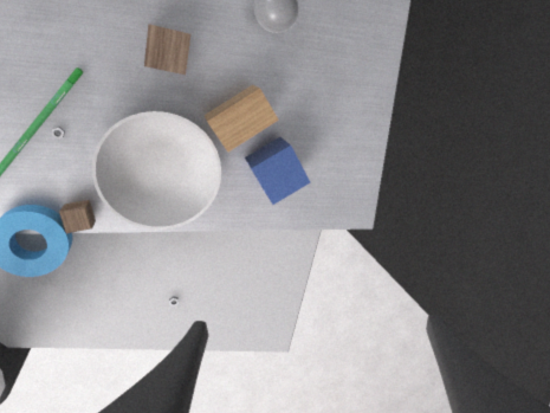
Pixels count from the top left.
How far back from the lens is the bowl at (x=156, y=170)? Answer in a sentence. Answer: The depth of the bowl at (x=156, y=170) is 445 mm.
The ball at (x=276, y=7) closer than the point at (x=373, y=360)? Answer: Yes
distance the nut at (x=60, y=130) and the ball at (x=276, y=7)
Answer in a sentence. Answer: The distance from the nut at (x=60, y=130) to the ball at (x=276, y=7) is 230 mm.
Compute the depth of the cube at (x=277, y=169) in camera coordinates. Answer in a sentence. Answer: In this image, the depth of the cube at (x=277, y=169) is roughly 428 mm.
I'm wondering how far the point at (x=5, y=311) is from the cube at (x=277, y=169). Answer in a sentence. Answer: Taking depth into account, the cube at (x=277, y=169) and the point at (x=5, y=311) are 319 mm apart.
